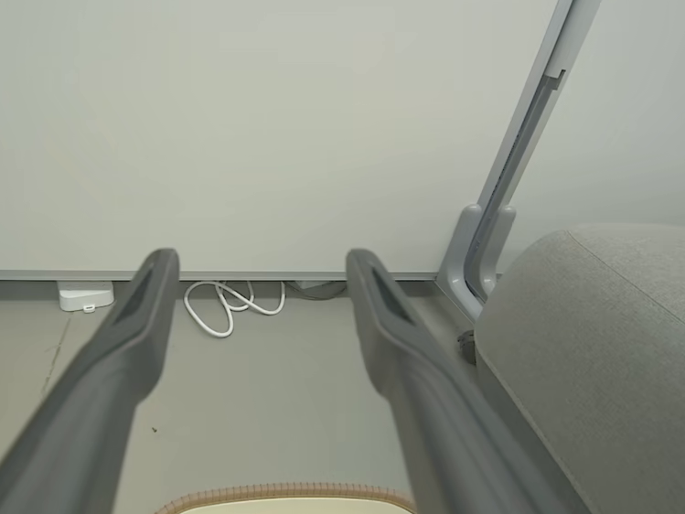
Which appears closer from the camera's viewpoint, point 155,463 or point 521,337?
point 155,463

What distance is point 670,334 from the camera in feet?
1.593

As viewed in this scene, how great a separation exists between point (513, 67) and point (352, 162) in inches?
11.97

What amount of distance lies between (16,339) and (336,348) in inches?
21.34

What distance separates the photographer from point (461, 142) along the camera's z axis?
812 millimetres

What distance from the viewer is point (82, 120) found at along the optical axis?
58.8cm

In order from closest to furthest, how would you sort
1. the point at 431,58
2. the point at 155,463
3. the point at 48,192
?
the point at 155,463 → the point at 48,192 → the point at 431,58

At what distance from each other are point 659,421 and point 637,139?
65.7 cm

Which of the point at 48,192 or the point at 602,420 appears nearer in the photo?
the point at 602,420

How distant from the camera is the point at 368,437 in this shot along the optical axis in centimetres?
68.7

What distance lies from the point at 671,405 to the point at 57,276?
841 millimetres

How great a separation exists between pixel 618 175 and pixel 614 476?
26.37 inches

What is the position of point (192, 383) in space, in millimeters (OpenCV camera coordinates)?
(-233, 199, 684)

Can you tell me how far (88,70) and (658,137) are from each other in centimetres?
103.8

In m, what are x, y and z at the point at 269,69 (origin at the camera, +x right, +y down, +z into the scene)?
(-0.106, -0.276, 0.636)

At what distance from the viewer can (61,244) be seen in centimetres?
68.3

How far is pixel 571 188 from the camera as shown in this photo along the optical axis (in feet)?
3.133

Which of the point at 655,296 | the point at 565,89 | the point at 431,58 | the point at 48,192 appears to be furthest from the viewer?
the point at 565,89

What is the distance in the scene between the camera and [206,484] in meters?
0.562

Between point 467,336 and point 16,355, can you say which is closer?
point 16,355

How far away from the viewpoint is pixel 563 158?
903 millimetres

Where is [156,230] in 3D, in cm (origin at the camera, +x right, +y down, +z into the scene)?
(-31.3, -4.5, 72.3)

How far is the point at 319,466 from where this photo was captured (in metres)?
0.626
